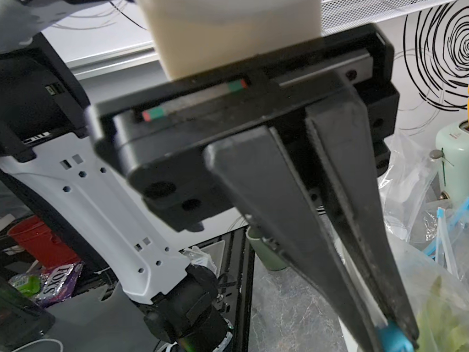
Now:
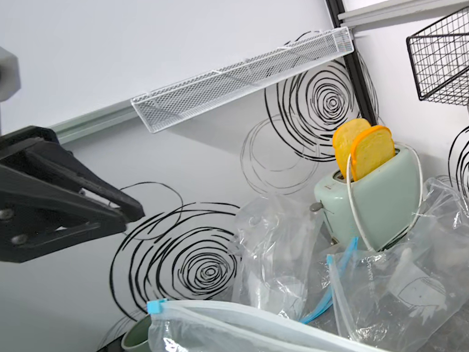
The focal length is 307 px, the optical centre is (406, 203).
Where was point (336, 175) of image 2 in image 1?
[462, 125]
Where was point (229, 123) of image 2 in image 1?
hidden
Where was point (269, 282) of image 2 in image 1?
hidden
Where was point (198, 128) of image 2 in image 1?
hidden
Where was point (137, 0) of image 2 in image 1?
out of view
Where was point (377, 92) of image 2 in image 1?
out of view
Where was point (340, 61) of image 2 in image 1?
out of view
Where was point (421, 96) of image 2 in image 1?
out of view
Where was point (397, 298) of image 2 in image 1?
out of view
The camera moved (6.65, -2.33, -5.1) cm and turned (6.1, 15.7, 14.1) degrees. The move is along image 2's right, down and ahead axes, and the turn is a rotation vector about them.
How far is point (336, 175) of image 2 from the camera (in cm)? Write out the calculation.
In image 1: (462, 125)
Lens distortion: small, but non-square pixels can throw off triangulation
Depth ≈ 66.9 cm
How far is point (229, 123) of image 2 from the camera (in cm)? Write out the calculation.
In image 1: hidden, so can't triangulate
Depth ≈ 69.9 cm
